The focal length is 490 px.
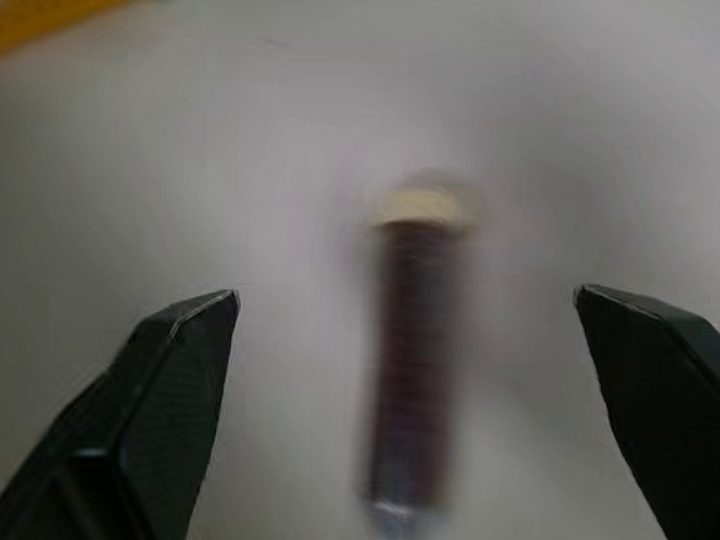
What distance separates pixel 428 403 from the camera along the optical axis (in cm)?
16.1

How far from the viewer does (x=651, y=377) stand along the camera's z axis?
75 mm

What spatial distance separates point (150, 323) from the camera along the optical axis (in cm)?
7.4

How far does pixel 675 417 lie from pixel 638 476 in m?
0.016

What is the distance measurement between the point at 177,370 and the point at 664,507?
75 mm

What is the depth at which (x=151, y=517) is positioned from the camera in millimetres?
62

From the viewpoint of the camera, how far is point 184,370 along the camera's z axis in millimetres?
73

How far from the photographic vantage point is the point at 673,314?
0.243 ft

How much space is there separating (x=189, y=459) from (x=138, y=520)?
0.59 inches

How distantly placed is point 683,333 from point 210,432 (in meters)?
0.077

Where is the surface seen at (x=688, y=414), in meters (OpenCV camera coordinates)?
(0.045, 0.020, 0.067)

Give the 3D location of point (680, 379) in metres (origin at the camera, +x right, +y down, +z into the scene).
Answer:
(0.045, 0.016, 0.068)

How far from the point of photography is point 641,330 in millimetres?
78

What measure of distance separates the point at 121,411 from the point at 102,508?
1.2 centimetres

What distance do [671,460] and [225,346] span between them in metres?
0.077

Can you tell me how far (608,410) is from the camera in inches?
3.51

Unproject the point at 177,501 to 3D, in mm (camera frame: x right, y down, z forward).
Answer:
(-26, 33, 69)

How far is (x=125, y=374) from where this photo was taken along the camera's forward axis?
64 millimetres
